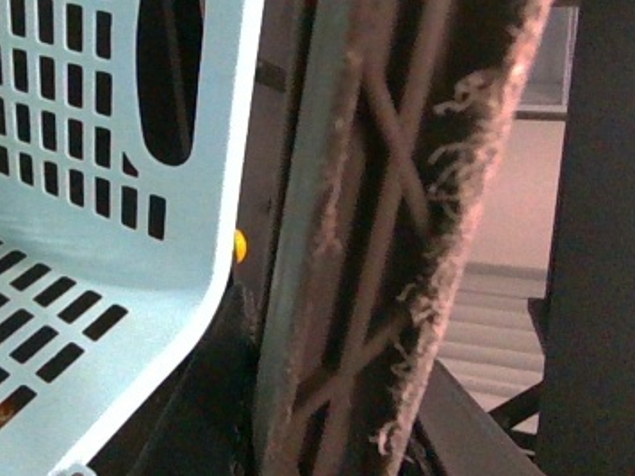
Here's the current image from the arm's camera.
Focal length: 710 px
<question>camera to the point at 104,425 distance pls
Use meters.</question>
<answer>0.258</answer>
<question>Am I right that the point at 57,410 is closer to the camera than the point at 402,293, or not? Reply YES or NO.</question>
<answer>NO</answer>
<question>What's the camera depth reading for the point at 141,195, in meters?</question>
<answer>0.304</answer>
